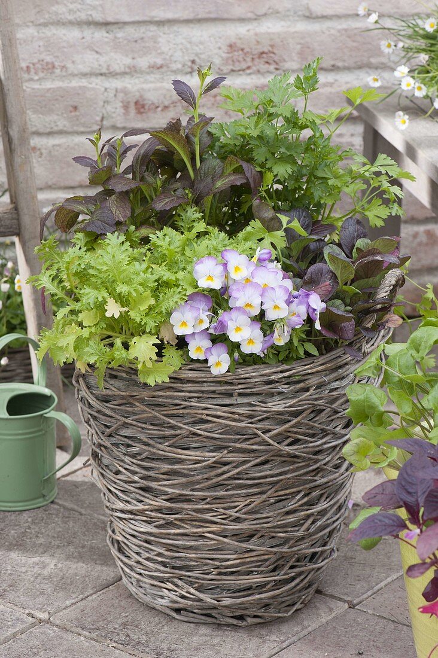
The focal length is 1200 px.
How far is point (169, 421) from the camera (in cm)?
129.2
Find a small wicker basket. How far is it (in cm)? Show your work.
Pixel: (223, 481)
Edge pixels: (128, 587), (376, 337)
Apparent size = sqrt((376 - 128)**2 + (587 - 337)**2) = 352 px
True size ~ 39.0 cm
Distance from the camera = focal length * true size / apparent size = 1200 * 39.0 / 352 = 133.0 cm
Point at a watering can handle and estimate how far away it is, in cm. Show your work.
Pixel: (72, 434)
Edge pixels: (66, 414), (66, 465)
Apparent size = 465 - 414 = 51 px
True size ~ 7.0 cm
Distance from the camera = focal length * true size / apparent size = 1200 * 7.0 / 51 = 164.7 cm
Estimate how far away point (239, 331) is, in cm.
125.0
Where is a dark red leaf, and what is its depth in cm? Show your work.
Pixel: (379, 526)
Edge pixels: (349, 534), (403, 520)
Apparent size = sqrt((403 - 349)**2 + (534 - 520)**2) = 56 px
True size ~ 4.9 cm
Distance from the camera = focal length * true size / apparent size = 1200 * 4.9 / 56 = 105.0 cm
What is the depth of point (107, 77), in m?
2.10
